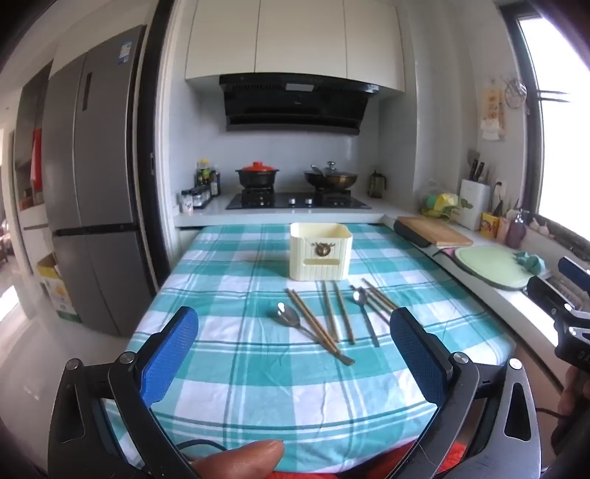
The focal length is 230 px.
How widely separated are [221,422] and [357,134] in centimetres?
161.2

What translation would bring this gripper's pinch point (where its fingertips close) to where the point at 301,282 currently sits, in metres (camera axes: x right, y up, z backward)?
(0.022, -0.068, -0.474)

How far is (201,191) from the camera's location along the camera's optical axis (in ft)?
3.686

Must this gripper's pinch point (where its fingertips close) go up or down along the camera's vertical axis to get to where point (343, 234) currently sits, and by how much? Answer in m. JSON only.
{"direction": "up", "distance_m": 0.062}

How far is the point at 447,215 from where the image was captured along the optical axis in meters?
0.987

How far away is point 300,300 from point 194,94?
4.353ft

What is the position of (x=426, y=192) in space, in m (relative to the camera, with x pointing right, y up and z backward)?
(0.743, 0.286, -1.089)

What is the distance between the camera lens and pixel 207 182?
52.67 inches

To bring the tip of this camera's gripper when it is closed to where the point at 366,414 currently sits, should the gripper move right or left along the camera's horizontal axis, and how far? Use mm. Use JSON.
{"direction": "right", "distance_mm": 107}

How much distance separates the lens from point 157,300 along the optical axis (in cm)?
48.5

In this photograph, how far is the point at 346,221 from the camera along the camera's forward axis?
1.073 meters

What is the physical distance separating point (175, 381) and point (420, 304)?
0.556 m

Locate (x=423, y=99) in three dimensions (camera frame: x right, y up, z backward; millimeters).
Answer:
(739, 818, -942)

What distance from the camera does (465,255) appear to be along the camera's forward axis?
22.85 inches

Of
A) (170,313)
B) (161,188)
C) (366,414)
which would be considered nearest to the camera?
(366,414)

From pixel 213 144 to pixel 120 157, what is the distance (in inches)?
28.27

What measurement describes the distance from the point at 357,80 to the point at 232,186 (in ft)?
3.478

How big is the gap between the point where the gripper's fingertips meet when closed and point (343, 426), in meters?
0.253

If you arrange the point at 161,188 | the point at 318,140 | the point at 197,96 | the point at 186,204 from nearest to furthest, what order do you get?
the point at 161,188 → the point at 186,204 → the point at 197,96 → the point at 318,140

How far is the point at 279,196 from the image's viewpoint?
53.93 inches

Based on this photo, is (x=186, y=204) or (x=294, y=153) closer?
(x=186, y=204)

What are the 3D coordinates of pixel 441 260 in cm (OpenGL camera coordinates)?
(49.8, -5.5, -64.6)

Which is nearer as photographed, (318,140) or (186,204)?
(186,204)

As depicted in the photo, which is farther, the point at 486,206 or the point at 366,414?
the point at 486,206

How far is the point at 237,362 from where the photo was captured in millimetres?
346

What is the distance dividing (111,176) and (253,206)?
75.5 cm

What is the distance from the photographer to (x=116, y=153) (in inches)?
29.62
